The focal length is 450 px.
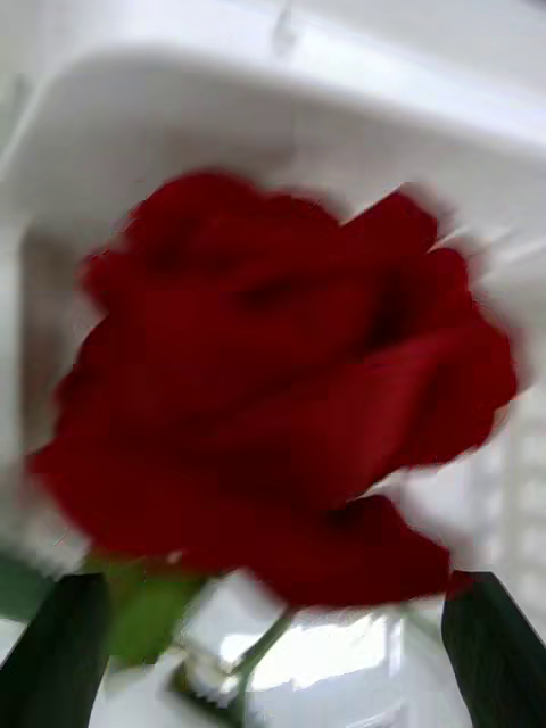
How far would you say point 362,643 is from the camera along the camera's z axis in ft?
0.716

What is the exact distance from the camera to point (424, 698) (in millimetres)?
233

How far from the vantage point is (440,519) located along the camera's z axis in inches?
9.42

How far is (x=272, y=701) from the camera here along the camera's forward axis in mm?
200

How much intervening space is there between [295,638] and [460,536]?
0.105m

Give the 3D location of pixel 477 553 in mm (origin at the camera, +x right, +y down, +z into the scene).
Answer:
(117, 105, 248)

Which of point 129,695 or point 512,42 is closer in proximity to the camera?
point 129,695

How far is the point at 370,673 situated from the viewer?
0.220 meters

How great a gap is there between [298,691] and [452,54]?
13.25 inches

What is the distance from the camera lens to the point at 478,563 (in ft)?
0.815

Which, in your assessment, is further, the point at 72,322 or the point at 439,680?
the point at 439,680

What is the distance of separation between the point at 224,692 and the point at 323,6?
0.321m

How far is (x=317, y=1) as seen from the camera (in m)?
0.212

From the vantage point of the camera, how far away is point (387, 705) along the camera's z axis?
0.224 meters

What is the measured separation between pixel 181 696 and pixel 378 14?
336 mm

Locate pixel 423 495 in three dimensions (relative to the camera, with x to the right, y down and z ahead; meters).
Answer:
(0.082, 0.068, 0.234)
